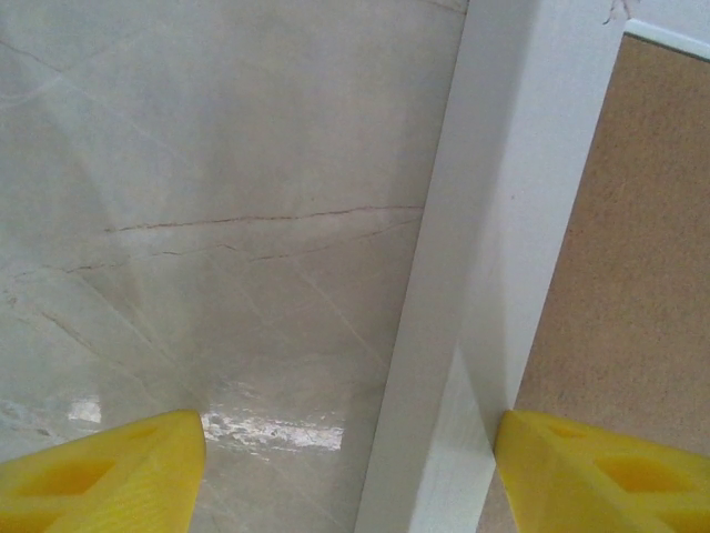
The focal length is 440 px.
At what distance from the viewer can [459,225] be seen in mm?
85

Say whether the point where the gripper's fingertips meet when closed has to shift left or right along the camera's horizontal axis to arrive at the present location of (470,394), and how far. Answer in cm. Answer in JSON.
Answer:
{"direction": "right", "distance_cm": 2.4}

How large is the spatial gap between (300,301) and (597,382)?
8.6 cm

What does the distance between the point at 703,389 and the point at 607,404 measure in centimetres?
3.4

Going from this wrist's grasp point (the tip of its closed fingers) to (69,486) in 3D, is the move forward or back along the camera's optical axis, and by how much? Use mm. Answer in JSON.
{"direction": "back", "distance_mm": 22}

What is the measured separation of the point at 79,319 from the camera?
0.089 meters

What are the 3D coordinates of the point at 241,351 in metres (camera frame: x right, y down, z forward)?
(-0.024, 0.019, 0.099)

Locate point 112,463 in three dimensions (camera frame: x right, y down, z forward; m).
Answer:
(-0.038, 0.031, 0.069)

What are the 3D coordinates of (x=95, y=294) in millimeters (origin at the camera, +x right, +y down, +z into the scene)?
(-52, 5, 88)

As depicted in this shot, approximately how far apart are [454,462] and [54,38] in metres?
0.110

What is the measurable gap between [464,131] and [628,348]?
0.080 m

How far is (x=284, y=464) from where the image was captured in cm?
11.0

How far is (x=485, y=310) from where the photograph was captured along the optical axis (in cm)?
8.3

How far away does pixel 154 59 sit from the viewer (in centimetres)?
8.0

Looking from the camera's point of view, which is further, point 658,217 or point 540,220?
point 658,217

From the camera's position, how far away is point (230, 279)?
0.094 metres

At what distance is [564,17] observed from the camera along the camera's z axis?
0.236ft

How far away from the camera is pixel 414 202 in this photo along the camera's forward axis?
0.100 metres

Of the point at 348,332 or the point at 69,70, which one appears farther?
the point at 348,332

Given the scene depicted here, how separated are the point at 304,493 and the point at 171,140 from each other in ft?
0.303

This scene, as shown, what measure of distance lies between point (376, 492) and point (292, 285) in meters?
0.057

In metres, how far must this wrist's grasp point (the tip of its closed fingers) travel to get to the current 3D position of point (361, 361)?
0.019

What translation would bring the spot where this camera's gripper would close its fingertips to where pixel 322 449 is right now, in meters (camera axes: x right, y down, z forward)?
(-0.008, 0.011, 0.019)

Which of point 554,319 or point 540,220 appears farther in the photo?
point 554,319

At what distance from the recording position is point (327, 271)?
9.9 cm
